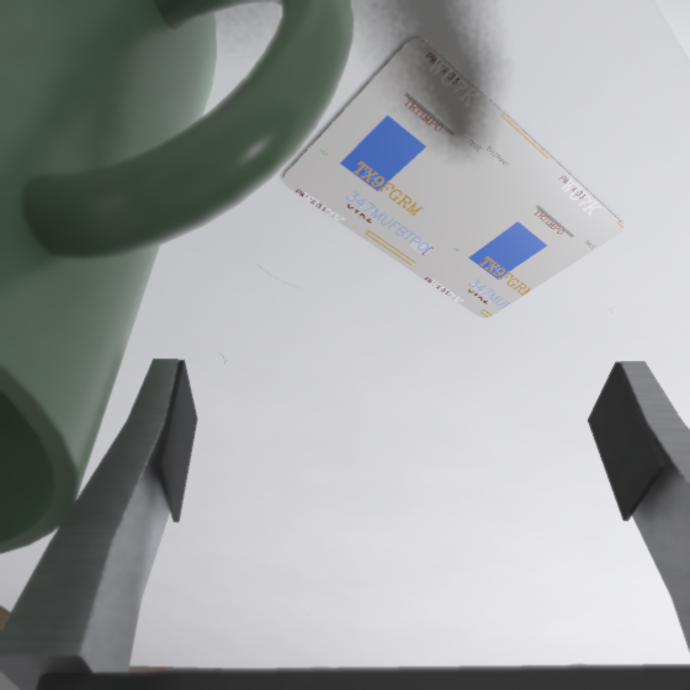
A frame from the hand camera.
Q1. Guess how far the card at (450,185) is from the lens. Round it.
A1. That's 7 inches.

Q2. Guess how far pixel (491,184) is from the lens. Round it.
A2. That's 7 inches.

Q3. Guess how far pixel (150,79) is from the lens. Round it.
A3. That's 4 inches.

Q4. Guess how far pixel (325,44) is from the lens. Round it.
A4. That's 3 inches.

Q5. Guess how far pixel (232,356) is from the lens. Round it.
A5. That's 9 inches.

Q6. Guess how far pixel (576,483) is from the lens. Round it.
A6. That's 12 inches.

